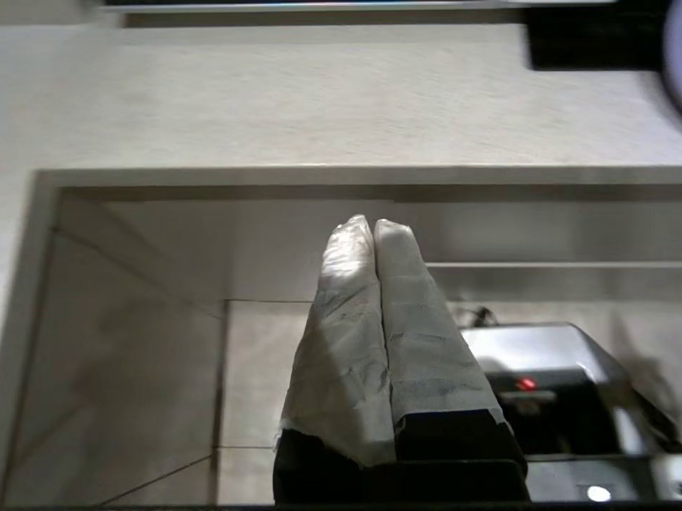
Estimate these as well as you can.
**Point [597, 209] — depth in mm?**
about 508 millimeters

**what depth is point [129, 455] at
[mm]**
about 669 millimeters

**What's the range from the camera to point [379, 50] in mm?**
about 445 millimeters

**Give me the depth of point [208, 435]. [mm]**
about 1066 millimeters

**is point [619, 92] nearer to camera compared to point [670, 440]
Answer yes or no.**
yes

**What distance is point [232, 480] from the camera at in mm?**
about 1101 millimeters

